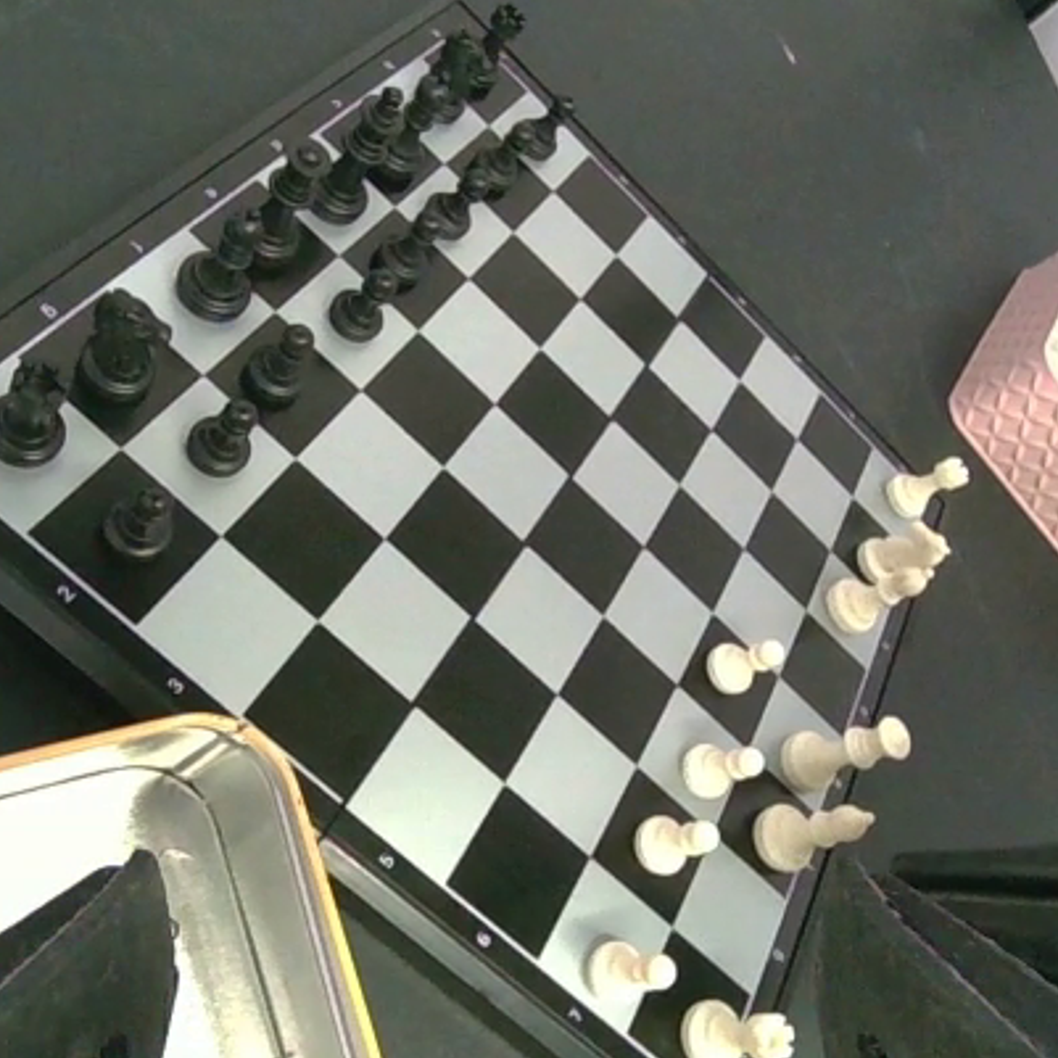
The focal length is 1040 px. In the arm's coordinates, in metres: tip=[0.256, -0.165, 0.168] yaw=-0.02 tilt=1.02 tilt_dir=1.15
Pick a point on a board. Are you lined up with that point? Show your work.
Board: pixel (468, 558)
Going straight down, the gripper lands at: (106, 1003)
Gap right in the picture ≈ 0.076 m
Gap up in the picture ≈ 0.118 m
Picture right, in the arm's axes = (cos(yaw), sin(yaw)) = (cos(-0.02), sin(-0.02)) = (1.000, -0.020)
Picture up, in the arm's axes = (-sin(yaw), cos(yaw)) = (0.020, 1.000)
Move = gap right · picture right + gap up · picture up = 0.076 · (1.000, -0.020) + 0.118 · (0.020, 1.000) = (0.078, 0.116) m
New position = tip + move = (0.256, -0.165) + (0.078, 0.116) = (0.334, -0.049) m
Distance to move = √(0.078² + 0.116²) = 0.140 m
Lined up (within 0.02 m)? 0.140 ≥ 0.02, so no
